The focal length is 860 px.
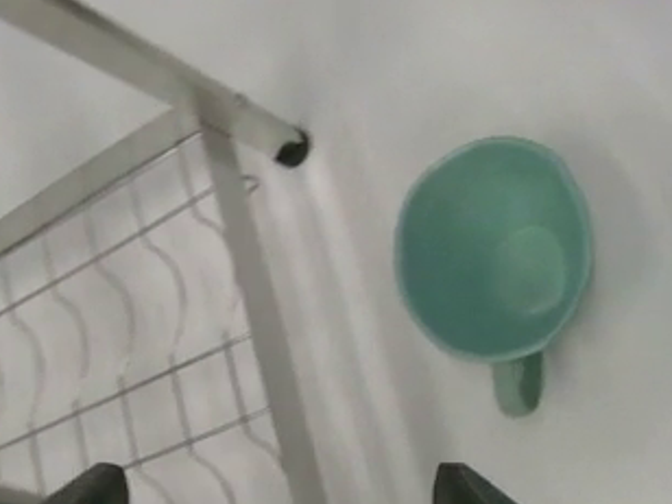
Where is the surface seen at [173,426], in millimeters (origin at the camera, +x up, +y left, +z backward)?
(-103, 96, -496)

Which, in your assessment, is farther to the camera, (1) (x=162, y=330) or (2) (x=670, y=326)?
(1) (x=162, y=330)

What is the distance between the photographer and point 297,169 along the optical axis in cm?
49.5

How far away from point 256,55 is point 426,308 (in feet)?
0.737

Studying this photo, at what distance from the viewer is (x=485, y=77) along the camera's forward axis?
17.62 inches

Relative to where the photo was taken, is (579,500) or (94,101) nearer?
(579,500)

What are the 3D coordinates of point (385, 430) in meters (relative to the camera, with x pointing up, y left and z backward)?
(-0.091, -0.025, -0.431)

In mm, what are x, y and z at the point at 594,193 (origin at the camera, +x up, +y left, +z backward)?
(26, -119, -407)

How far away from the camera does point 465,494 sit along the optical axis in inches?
4.79

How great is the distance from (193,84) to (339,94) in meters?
0.106

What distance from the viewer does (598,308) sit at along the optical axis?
392 millimetres

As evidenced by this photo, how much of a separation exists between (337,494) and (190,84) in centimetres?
21.7

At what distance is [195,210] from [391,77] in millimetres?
139

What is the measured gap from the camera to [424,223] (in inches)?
15.20

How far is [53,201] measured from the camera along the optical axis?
50.9 cm

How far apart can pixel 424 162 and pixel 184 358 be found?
7.04 inches

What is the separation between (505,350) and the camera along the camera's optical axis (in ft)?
1.165

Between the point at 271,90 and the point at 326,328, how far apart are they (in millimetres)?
149

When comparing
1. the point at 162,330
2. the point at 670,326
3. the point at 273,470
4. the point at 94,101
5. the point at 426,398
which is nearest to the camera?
the point at 670,326

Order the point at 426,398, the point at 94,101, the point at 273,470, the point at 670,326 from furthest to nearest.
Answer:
1. the point at 94,101
2. the point at 273,470
3. the point at 426,398
4. the point at 670,326

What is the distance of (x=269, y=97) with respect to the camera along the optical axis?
51.6 centimetres

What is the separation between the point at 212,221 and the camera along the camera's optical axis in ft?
1.645

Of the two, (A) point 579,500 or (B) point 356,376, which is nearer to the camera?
(A) point 579,500
